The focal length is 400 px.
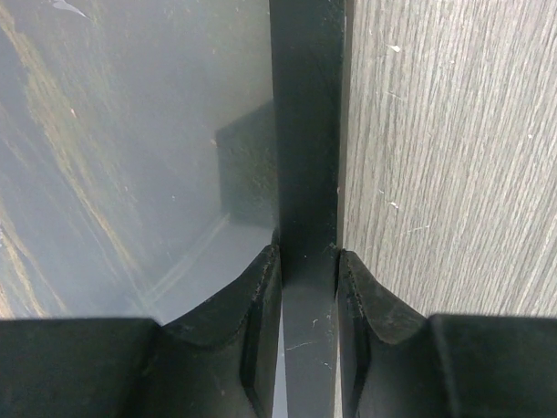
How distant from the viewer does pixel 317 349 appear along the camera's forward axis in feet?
0.544

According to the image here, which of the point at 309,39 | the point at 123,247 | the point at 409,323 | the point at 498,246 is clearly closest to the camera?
the point at 409,323

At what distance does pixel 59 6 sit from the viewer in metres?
0.172

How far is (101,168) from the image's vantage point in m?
0.208

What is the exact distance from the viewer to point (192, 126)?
193 mm

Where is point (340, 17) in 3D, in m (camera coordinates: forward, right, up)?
(0.106, 0.017, 0.052)

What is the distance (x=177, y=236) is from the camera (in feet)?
0.742

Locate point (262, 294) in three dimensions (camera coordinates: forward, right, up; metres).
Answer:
(0.099, -0.004, -0.021)

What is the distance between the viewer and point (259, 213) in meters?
0.214

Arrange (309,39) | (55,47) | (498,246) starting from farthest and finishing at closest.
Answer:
(498,246) → (55,47) → (309,39)

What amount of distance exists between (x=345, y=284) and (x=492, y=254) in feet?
0.475

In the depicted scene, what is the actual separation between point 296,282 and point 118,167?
4.54 inches

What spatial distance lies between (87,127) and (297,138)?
0.123 m

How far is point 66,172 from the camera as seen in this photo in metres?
0.211

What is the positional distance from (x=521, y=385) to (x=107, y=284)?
25.3cm

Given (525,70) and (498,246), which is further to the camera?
(498,246)

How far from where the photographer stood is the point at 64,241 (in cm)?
23.4

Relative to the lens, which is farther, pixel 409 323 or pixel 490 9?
pixel 490 9

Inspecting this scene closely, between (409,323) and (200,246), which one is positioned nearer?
(409,323)

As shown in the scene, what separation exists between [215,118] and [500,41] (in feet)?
0.430

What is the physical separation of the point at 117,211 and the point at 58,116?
0.054 meters

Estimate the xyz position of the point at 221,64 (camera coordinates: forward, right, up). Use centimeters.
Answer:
(17.8, -2.5, 6.4)

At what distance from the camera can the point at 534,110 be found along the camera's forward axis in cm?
17.2
